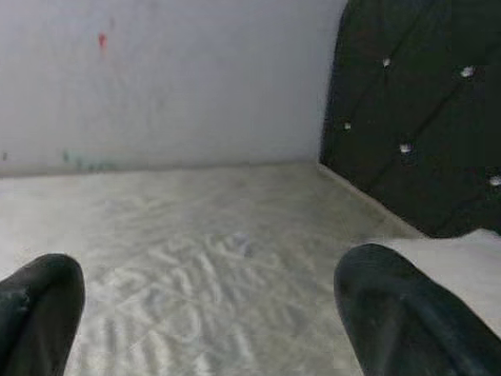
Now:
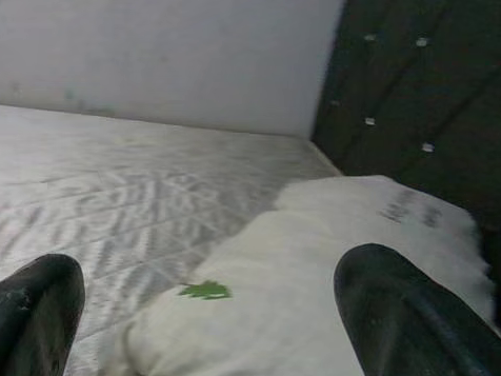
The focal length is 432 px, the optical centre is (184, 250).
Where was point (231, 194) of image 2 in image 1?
[289, 252]
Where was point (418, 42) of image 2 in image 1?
[463, 72]
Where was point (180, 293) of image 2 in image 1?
out of view
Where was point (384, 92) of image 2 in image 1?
[421, 120]
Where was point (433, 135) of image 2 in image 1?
out of view
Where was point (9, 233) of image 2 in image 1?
[97, 366]
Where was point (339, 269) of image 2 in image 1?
on the gripper
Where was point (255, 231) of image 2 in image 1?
hidden
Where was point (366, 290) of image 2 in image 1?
on the gripper
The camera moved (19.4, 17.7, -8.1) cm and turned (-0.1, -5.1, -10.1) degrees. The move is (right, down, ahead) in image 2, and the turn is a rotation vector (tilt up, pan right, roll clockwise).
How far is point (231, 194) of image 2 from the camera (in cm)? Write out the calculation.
In image 1: (289, 252)
Lens distortion: small
Without the rotation = (289, 252) rotated by (0.1, 5.1, 10.1) degrees = (329, 274)
Parallax in x = 329 - 231 = 98 px
Pixels from centre = 329 - 184 = 145 px
Depth = (focal length * move right - pixels from centre * move ahead) / parallax = (432 * 19.4 - 145 * (-8.1)) / 98 = (8380.8 - (-1174.5)) / 98 = 9555.3 / 98 = 97.5 cm
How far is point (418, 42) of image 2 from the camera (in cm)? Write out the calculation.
In image 1: (463, 72)
Lens distortion: small
Without the rotation = (463, 72) rotated by (0.1, 5.1, 10.1) degrees = (551, 118)
Parallax in x = 551 - 418 = 133 px
Pixels from centre = 551 - 184 = 367 px
Depth = (focal length * move right - pixels from centre * move ahead) / parallax = (432 * 19.4 - 367 * (-8.1)) / 133 = (8380.8 - (-2972.7)) / 133 = 11353.5 / 133 = 85.4 cm
